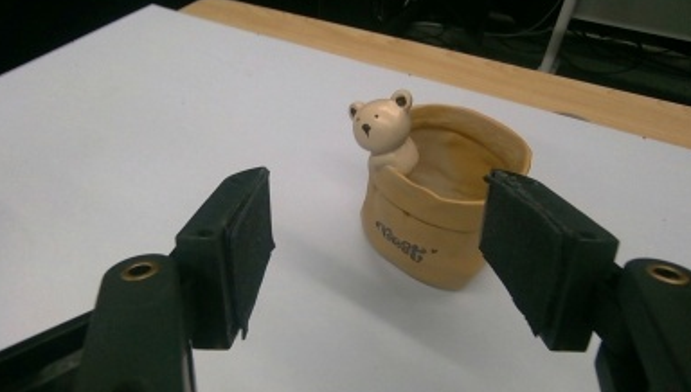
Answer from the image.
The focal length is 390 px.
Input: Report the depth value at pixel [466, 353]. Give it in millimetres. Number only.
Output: 202
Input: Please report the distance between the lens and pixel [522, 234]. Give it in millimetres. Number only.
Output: 86
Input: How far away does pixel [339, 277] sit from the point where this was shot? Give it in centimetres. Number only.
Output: 23.7
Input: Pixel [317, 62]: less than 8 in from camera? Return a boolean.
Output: False
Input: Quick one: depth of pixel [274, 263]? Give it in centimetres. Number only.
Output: 24.7
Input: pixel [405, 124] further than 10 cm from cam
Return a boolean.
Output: True
